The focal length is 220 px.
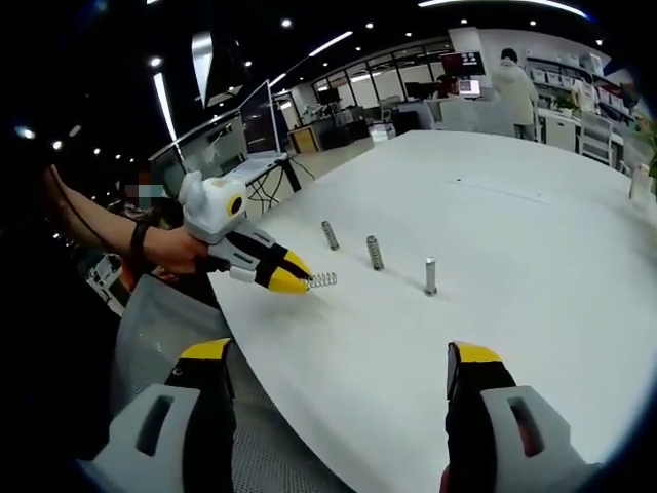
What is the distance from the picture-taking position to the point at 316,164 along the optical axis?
12.489 ft

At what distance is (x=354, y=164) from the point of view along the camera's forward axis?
2.571ft

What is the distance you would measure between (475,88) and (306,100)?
466.1cm

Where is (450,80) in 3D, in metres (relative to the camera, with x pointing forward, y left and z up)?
(1.481, -1.155, 1.755)

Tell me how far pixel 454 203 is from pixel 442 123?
3.152 ft

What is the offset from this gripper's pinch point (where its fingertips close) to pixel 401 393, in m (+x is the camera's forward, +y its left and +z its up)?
(0.054, -0.061, -0.083)

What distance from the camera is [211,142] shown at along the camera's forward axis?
15.358ft

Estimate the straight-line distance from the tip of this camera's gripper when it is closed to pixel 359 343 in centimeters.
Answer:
12.9

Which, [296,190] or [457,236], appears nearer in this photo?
[457,236]

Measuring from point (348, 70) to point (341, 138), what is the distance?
7.776 feet

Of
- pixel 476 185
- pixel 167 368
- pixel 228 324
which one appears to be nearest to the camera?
pixel 167 368

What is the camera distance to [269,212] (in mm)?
672

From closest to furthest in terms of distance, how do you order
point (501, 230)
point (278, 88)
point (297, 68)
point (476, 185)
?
point (501, 230) → point (476, 185) → point (297, 68) → point (278, 88)

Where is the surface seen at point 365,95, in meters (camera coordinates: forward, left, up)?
(4.737, -0.769, 4.233)

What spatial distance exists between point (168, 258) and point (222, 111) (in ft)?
21.253

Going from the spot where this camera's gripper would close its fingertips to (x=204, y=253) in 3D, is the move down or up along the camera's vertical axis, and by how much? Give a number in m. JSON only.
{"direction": "up", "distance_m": 0.060}

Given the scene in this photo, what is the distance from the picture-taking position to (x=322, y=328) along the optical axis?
0.910ft

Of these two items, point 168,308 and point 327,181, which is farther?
point 327,181

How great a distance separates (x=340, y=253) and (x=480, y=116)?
1214 millimetres

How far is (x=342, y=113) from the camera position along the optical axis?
14.893 ft

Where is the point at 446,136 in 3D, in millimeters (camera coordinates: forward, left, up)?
(817, -504, 537)

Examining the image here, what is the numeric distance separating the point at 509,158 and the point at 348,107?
547.7 cm

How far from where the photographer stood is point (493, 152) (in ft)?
1.821

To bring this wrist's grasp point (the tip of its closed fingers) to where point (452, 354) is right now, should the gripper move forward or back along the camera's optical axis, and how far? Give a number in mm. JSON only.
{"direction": "back", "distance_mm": 31}

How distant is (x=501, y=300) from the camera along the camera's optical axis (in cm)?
21.1

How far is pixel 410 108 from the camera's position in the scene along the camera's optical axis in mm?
3619

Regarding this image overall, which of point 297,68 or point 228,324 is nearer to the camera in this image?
point 228,324
